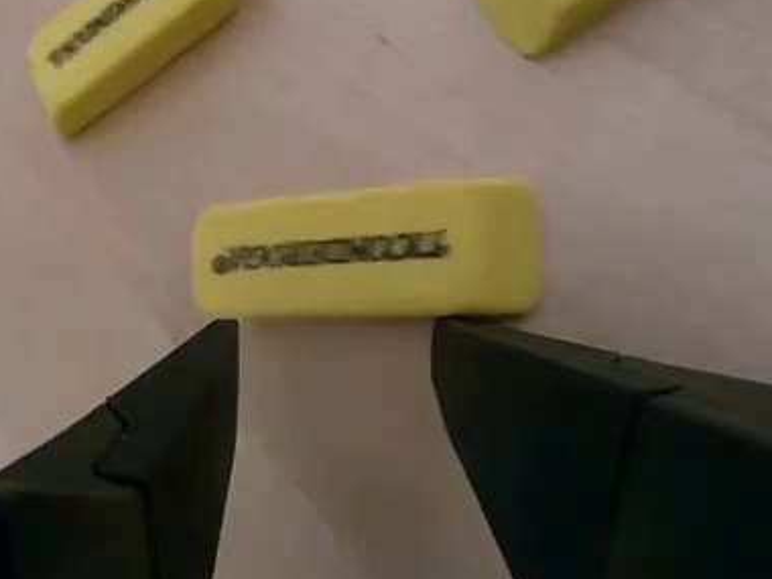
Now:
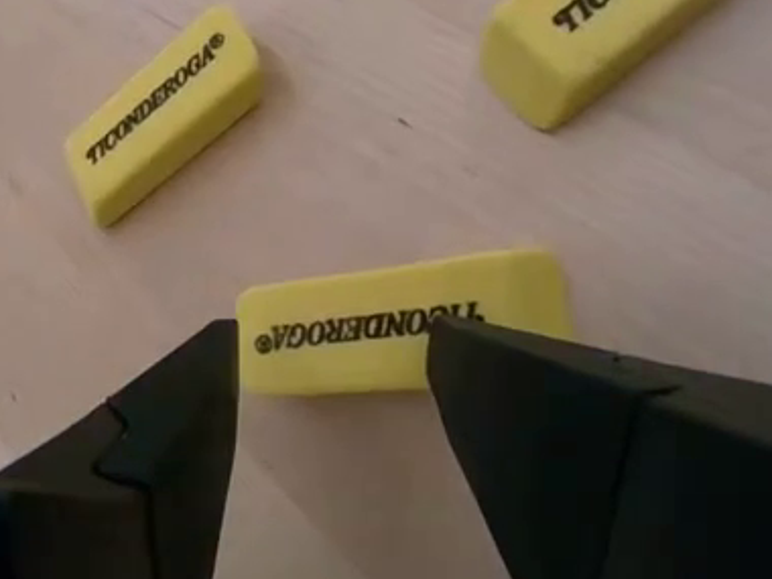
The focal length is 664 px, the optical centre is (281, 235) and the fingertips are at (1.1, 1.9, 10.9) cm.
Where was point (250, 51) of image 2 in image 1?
out of view
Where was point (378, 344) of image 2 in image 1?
[340, 270]
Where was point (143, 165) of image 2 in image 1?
[109, 72]
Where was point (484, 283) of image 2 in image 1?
[454, 212]
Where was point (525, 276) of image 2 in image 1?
[498, 207]
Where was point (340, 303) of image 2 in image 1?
[303, 227]
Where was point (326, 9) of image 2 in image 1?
out of view
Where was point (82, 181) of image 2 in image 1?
[42, 86]
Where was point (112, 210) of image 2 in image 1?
[75, 119]
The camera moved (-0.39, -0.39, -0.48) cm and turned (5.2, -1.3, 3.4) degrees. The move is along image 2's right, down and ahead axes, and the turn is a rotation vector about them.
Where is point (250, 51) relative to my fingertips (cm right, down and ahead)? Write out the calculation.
Match in image 1: out of view, so can't triangulate
Depth by eye ≈ 13.7 cm
Right of the camera = (x - centre x) · depth / focal length = (250 - 281) · 13.7 / 664 = -0.6 cm
Down from the camera = (y - centre y) · depth / focal length = (51 - 235) · 13.7 / 664 = -3.8 cm
From the fingertips = (right, down, depth) - fingertips = (-0.6, -3.8, 13.7) - (1.1, 1.9, 10.9) = (-1.7, -5.7, 2.8) cm
Is that point where the fingertips would close? no
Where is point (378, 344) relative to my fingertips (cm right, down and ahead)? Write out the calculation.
Match in image 1: (340, 270)
Lens distortion: small
Corrected for the turn = (340, 270) rotated by (-5.2, 1.3, -3.4) degrees = (360, 327)
Parallax in x = 360 - 378 = -18 px
Pixels from centre = 360 - 281 = 79 px
Depth = (focal length · move right - pixels from centre · move ahead) / parallax = (664 · (-0.39) - 79 · (-0.48)) / (-18) = (-258.96 - (-37.92)) / (-18) = -221.04 / (-18) = 12.3 cm
Right of the camera = (x - centre x) · depth / focal length = (378 - 281) · 12.3 / 664 = 1.8 cm
Down from the camera = (y - centre y) · depth / focal length = (344 - 235) · 12.3 / 664 = 2.0 cm
From the fingertips = (right, down, depth) - fingertips = (1.8, 2.0, 12.3) - (1.1, 1.9, 10.9) = (0.7, 0.1, 1.4) cm
Is that point where the fingertips would close? maybe
